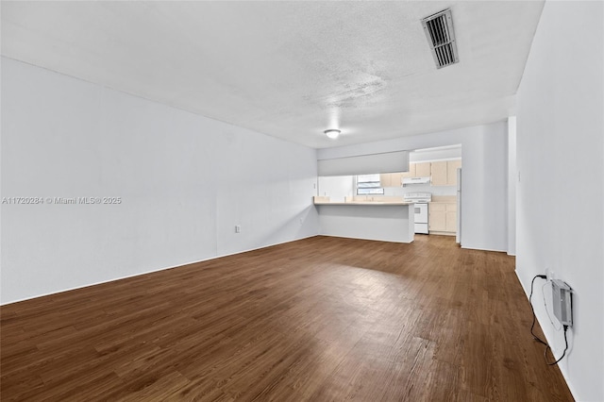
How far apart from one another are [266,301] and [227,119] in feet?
11.7

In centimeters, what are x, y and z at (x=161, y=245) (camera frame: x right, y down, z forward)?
(-222, 71, 394)

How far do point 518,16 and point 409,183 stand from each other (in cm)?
636

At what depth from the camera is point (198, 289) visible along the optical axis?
121 inches

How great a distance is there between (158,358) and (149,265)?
8.06 ft

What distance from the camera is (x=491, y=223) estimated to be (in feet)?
17.0

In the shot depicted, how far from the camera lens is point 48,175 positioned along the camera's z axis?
116 inches

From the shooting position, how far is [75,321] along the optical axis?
2289mm

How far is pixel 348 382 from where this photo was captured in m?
1.47

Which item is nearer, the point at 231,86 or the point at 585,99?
the point at 585,99

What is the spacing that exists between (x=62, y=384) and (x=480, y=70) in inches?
186

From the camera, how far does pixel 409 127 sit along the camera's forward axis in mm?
5461

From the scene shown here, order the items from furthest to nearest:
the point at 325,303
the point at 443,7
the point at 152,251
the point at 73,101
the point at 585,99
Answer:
the point at 152,251 > the point at 73,101 > the point at 325,303 > the point at 443,7 > the point at 585,99

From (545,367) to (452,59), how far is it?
9.40ft

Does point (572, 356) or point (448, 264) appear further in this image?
point (448, 264)

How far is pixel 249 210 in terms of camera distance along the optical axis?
17.9ft

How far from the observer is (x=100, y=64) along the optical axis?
9.22 feet

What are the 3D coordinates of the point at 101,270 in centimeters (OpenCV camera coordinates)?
(-266, 92, 331)

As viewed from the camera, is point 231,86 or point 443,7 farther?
point 231,86

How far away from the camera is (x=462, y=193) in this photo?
217 inches

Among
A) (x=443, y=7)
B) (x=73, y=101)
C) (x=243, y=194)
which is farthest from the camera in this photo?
(x=243, y=194)

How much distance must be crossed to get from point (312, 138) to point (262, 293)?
4.48 m

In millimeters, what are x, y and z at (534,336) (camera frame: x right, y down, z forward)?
(1821, 1060, 1950)
